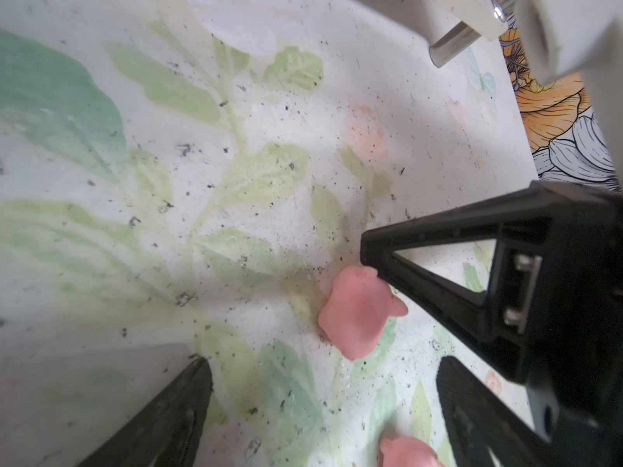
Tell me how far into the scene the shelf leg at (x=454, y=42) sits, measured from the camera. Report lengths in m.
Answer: about 0.259 meters
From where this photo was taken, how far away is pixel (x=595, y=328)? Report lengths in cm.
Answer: about 7.1 centimeters
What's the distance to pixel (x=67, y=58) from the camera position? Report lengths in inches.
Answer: about 3.9 inches
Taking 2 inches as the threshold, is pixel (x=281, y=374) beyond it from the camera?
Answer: yes
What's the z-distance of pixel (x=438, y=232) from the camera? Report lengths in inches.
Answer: about 4.3 inches
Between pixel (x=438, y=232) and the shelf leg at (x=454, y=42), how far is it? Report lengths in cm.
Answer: about 25.7 centimeters
